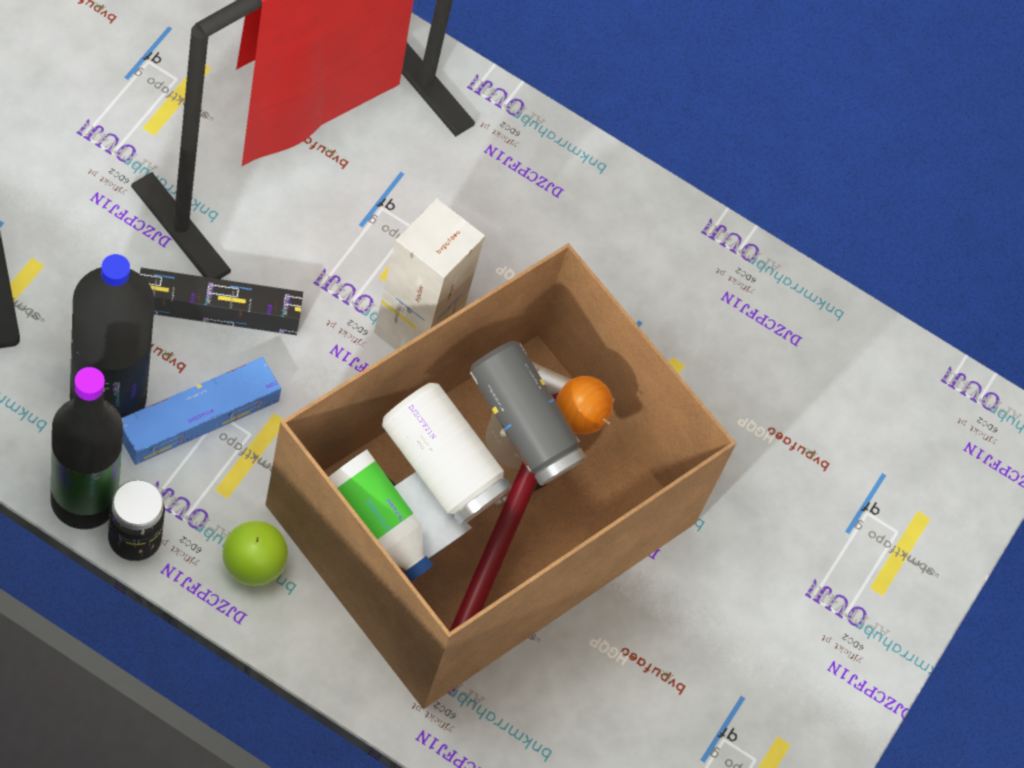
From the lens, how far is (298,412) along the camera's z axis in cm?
312.0

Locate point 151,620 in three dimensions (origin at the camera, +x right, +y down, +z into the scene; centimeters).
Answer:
(-51.1, 33.5, 411.2)

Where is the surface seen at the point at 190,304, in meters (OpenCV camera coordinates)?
(-0.372, -0.092, 3.362)

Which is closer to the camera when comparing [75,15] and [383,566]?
[383,566]

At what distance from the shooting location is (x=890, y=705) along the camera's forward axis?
10.864ft

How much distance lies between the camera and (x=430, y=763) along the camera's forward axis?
3198 mm

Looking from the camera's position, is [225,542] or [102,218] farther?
[102,218]

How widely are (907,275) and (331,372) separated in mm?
1437

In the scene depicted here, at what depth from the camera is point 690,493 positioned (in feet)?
10.604

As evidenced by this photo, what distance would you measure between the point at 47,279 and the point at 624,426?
0.695 metres

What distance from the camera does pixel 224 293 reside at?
337.0 centimetres

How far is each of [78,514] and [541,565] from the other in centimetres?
52.8

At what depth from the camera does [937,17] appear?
4.786m

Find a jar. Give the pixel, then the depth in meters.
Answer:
[136,520], 3.166 meters

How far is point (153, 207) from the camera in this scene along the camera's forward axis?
344.2 centimetres

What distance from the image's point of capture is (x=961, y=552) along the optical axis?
11.194 ft

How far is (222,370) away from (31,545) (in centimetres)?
87.3

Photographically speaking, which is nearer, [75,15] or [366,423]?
[366,423]
